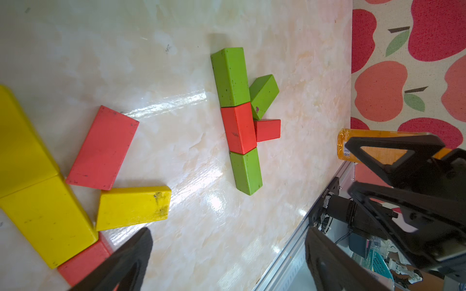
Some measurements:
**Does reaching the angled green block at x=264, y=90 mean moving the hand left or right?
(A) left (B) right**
(B)

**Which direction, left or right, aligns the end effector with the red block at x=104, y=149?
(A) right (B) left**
(B)

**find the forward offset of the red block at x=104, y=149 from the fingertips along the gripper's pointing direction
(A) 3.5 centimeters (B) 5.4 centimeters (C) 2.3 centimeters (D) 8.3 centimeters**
(B)

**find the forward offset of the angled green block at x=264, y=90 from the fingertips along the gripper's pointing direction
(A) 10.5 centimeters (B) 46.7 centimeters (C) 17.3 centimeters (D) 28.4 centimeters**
(C)

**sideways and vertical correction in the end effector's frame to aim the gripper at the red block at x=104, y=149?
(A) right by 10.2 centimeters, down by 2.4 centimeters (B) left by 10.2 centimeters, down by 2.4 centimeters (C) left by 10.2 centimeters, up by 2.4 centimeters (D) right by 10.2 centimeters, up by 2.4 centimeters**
(C)

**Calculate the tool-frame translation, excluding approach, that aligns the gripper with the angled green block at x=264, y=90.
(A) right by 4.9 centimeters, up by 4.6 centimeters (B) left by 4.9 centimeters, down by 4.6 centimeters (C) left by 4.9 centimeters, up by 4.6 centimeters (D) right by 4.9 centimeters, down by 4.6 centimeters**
(A)

